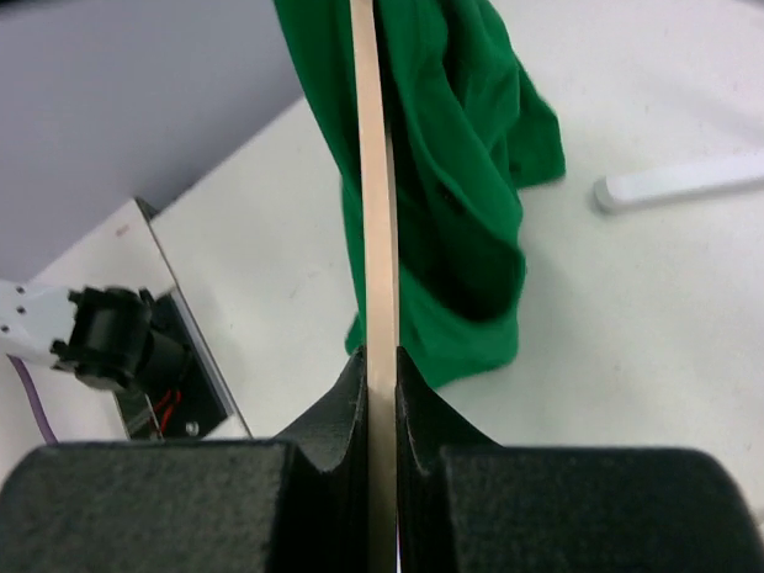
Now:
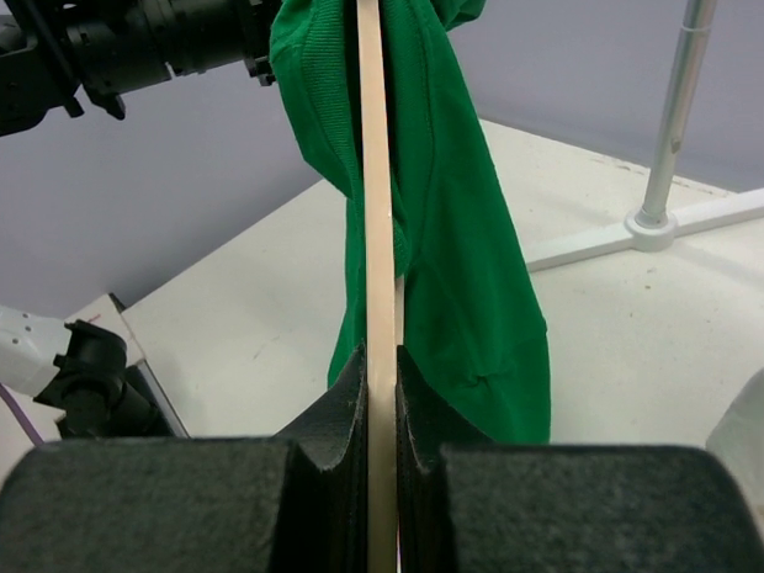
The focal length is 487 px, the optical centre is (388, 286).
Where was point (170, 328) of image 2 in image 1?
[201, 248]
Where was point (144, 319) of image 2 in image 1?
[174, 236]
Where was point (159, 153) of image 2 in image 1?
[160, 27]
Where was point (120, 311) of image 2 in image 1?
[148, 220]
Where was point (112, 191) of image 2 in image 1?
[113, 83]
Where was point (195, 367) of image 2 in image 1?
[230, 302]
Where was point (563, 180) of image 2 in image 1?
[701, 59]
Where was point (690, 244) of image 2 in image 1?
out of view
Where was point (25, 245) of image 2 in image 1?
[29, 157]
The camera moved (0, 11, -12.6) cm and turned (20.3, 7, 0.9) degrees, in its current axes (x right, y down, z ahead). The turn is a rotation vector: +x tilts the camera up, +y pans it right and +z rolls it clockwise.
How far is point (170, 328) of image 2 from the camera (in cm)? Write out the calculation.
Same point in image 1: (201, 248)
Lens distortion: small
Corrected for the turn = (201, 248) rotated by (-20.3, -7, -0.9) degrees = (120, 431)
Shift in y = 431 − 328 = 103 px
Pixels from centre = 431 − 286 = 145 px
Depth = (focal length × move down − pixels from centre × move ahead) ÷ shift = (487 × 11 − 145 × (-12.6)) ÷ 103 = (5357 − (-1827)) ÷ 103 = 7184 ÷ 103 = 69.7 cm
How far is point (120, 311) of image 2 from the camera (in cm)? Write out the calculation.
Same point in image 1: (148, 220)
Lens distortion: small
Corrected for the turn = (148, 220) rotated by (-20.3, -7, -0.9) degrees = (64, 401)
Shift in y = 401 − 311 = 90 px
Pixels from centre = 401 − 286 = 115 px
Depth = (focal length × move down − pixels from centre × move ahead) ÷ shift = (487 × 11 − 115 × (-12.6)) ÷ 90 = (5357 − (-1449)) ÷ 90 = 6806 ÷ 90 = 75.6 cm
